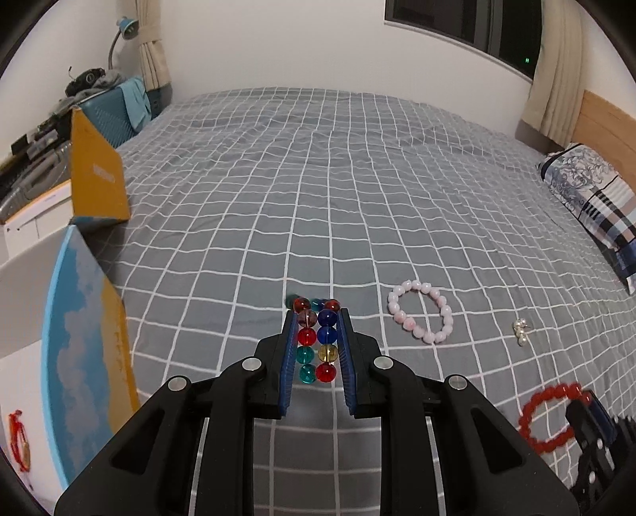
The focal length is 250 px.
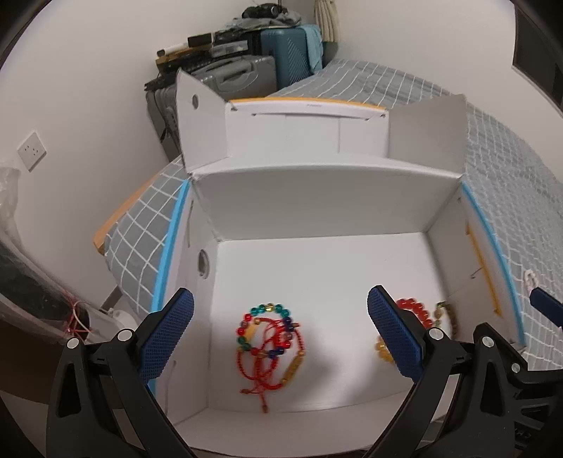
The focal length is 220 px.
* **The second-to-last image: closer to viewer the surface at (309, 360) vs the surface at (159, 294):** surface at (309, 360)
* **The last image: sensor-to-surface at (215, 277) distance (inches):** 10.4
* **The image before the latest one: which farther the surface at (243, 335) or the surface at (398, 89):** surface at (398, 89)
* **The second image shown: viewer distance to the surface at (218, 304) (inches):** 9.6
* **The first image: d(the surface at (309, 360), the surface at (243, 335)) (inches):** 4.4
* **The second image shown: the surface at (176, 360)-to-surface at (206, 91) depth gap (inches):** 4.4
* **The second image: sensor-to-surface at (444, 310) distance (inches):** 8.7
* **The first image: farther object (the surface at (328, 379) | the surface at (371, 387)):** surface at (328, 379)
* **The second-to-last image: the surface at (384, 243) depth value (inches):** 12.1
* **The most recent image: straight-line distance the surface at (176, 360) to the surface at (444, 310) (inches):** 12.8
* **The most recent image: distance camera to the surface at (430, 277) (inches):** 10.0
